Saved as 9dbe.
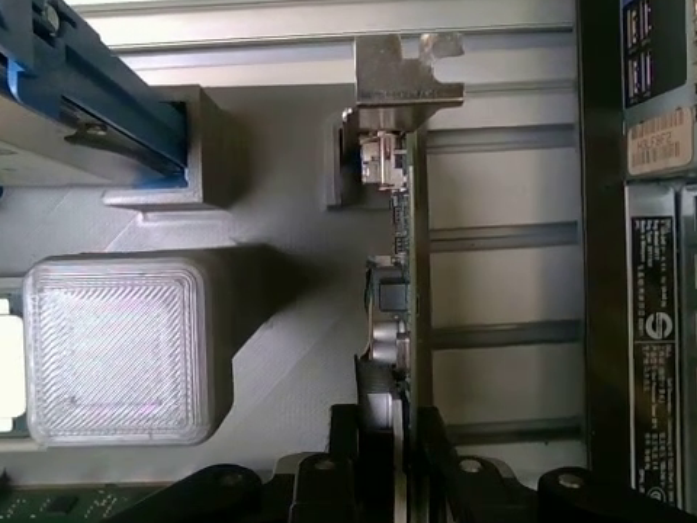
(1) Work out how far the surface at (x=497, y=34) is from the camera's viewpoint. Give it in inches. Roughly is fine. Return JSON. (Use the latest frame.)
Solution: {"estimate_in": 9}
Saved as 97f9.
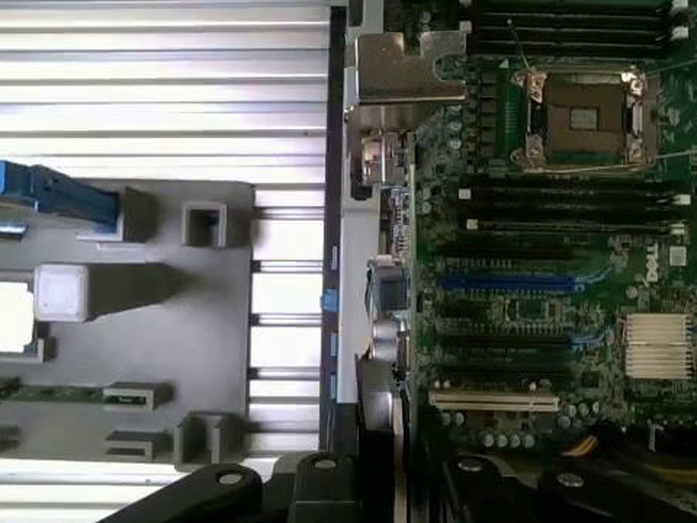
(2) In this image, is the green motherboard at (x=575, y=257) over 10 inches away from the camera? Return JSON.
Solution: {"estimate": true}
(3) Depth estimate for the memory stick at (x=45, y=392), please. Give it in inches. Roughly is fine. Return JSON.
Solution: {"estimate_in": 16}
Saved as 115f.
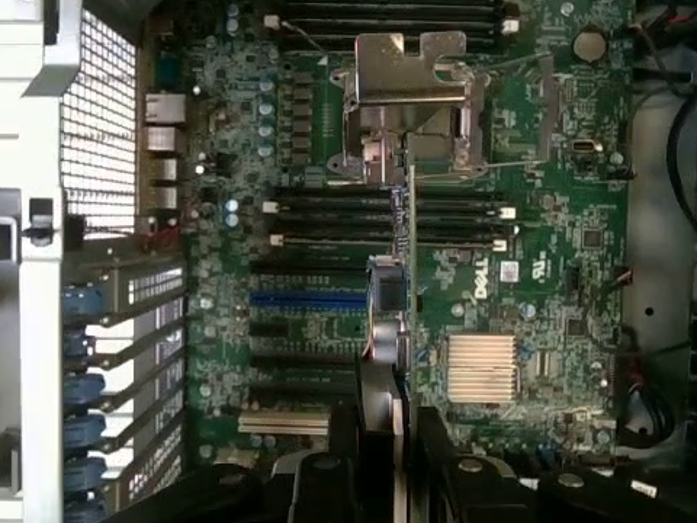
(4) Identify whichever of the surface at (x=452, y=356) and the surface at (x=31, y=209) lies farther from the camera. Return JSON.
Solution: {"estimate": "surface at (x=452, y=356)"}
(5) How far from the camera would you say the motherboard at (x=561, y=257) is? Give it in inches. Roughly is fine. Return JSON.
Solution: {"estimate_in": 15}
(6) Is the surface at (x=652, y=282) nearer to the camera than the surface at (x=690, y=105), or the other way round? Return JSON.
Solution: {"estimate": "surface at (x=690, y=105)"}
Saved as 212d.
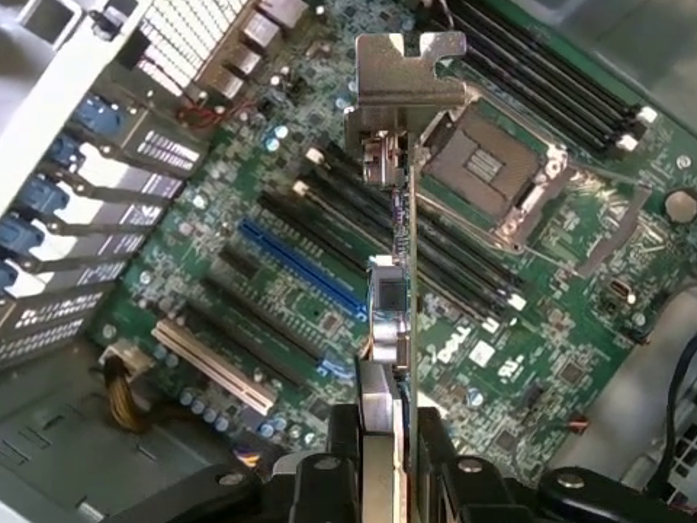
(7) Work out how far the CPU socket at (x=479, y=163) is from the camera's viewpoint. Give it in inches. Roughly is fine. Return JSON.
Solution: {"estimate_in": 14}
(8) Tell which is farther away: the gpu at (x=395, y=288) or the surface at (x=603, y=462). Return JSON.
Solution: {"estimate": "surface at (x=603, y=462)"}
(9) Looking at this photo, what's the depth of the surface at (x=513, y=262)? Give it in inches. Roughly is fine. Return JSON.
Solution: {"estimate_in": 14}
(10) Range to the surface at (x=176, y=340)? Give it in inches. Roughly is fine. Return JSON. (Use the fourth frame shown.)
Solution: {"estimate_in": 14}
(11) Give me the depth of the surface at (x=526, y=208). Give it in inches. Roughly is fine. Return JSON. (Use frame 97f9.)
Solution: {"estimate_in": 16}
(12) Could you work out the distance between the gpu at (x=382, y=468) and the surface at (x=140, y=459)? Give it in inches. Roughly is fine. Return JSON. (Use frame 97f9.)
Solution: {"estimate_in": 12}
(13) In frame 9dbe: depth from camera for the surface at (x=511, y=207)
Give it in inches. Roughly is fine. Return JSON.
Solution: {"estimate_in": 9}
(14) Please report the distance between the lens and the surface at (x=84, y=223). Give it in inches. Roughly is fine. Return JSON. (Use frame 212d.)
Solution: {"estimate_in": 10}
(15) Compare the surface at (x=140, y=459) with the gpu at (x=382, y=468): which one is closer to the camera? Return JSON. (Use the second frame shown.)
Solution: {"estimate": "gpu at (x=382, y=468)"}
